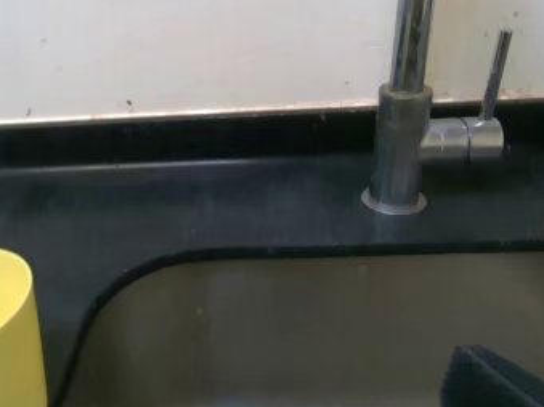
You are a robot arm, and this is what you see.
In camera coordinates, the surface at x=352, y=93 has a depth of 50 centimetres.
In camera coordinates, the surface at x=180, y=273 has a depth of 38 centimetres.
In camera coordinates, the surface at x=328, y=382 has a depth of 45 centimetres.
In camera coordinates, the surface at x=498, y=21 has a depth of 48 centimetres.
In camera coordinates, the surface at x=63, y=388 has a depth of 28 centimetres.
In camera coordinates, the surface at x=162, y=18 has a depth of 44 centimetres.
